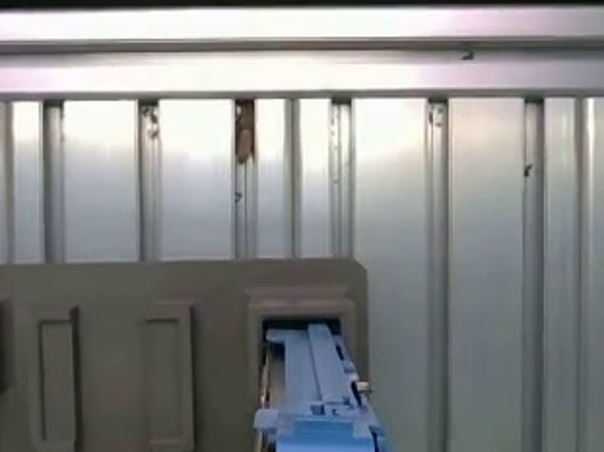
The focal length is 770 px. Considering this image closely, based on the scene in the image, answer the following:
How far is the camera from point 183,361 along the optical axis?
302 mm

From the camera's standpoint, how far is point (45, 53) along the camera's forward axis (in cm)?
31.8

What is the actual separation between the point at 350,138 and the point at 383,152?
15 mm

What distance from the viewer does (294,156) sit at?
12.71 inches

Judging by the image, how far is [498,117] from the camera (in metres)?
0.325

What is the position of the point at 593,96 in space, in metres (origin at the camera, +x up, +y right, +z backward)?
(0.054, 0.121, -0.325)

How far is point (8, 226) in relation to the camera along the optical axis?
12.53 inches

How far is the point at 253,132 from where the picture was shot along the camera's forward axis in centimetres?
32.2

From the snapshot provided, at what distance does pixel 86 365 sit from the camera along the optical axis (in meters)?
0.309

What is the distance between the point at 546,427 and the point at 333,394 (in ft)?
0.604

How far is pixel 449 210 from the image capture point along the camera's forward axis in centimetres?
32.5

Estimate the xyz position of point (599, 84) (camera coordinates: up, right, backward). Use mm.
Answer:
(59, 123, -324)

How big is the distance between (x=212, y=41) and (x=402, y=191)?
0.100 m

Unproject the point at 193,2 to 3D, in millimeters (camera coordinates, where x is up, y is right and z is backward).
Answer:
(336, -164, -1158)

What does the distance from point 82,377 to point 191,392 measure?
0.152ft

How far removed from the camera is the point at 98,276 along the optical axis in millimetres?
309

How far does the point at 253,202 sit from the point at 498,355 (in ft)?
0.397

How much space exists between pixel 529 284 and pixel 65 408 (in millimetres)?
197
